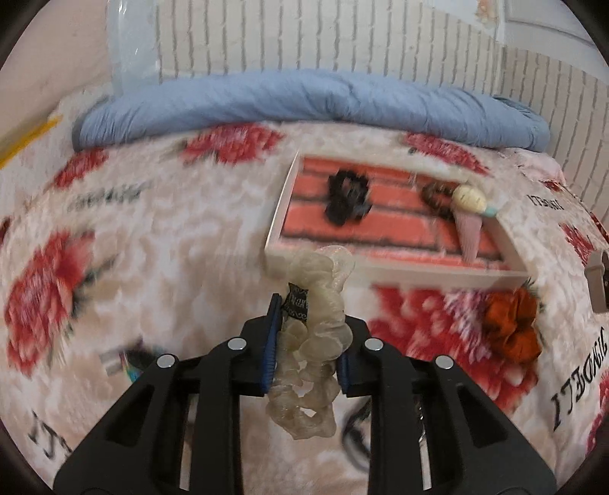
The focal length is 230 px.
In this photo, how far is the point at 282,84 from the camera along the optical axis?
0.557m

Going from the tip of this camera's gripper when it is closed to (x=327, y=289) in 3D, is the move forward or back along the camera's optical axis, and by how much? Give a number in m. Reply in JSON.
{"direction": "back", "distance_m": 0.031}

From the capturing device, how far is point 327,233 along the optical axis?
0.274 metres

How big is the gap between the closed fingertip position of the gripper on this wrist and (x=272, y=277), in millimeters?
102

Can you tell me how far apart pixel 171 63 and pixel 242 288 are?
44.65 inches

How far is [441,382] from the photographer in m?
0.052

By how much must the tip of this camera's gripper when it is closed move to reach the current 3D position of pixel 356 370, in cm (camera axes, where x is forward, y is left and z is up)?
(-6.2, -1.8, -0.7)

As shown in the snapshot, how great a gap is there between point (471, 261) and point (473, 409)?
26.7 cm

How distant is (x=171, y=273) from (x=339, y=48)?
3.541 ft

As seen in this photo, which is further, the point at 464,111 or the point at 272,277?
the point at 464,111

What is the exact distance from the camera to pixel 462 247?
26.1 cm

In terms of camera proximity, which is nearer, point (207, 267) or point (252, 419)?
point (252, 419)

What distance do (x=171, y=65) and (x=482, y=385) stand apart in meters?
1.347

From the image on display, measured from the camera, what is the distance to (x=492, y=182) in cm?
43.1

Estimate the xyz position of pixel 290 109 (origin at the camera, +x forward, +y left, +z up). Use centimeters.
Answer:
(58.3, 3.7, 37.1)

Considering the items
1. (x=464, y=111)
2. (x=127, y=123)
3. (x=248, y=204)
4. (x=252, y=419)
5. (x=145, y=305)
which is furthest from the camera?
(x=464, y=111)

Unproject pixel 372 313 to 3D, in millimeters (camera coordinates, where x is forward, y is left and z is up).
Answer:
(201, -62, -64)

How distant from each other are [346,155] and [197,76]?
0.916 m

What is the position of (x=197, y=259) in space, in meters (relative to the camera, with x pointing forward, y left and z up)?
(0.234, 0.114, -0.018)

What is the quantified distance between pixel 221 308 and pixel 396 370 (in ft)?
0.546

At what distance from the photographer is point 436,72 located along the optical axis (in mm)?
811

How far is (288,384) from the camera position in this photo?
0.291 ft

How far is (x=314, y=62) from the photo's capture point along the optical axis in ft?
2.661

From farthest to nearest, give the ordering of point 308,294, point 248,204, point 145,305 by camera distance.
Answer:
point 248,204 > point 145,305 > point 308,294

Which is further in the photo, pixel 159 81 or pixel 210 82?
pixel 159 81

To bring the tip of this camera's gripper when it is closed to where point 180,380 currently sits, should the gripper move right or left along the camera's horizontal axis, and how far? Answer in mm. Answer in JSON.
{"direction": "left", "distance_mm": 40}

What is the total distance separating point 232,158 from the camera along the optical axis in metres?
0.428
